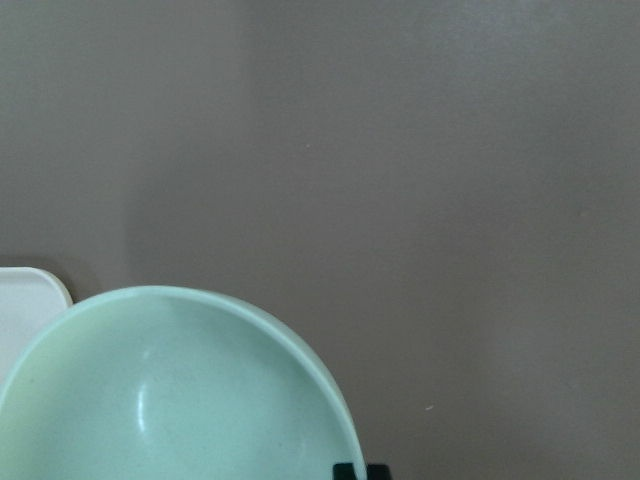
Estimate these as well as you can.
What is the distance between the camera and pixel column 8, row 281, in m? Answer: ~0.335m
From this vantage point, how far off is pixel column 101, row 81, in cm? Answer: ~31.9cm
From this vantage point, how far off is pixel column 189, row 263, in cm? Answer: ~30.4cm
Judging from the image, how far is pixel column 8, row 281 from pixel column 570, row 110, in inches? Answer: ~15.2in
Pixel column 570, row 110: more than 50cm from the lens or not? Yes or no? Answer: No
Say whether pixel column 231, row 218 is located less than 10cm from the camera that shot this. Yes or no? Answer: No
